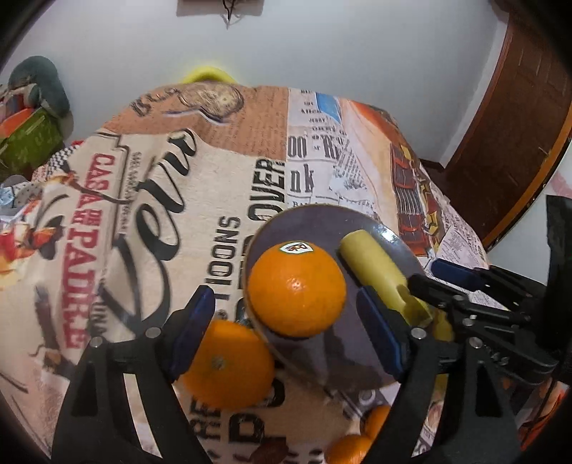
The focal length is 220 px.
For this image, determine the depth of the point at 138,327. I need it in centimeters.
13.3 centimeters

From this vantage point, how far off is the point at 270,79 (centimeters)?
96.9 centimeters

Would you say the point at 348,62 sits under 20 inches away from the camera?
nope

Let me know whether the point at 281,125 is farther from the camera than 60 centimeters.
nope

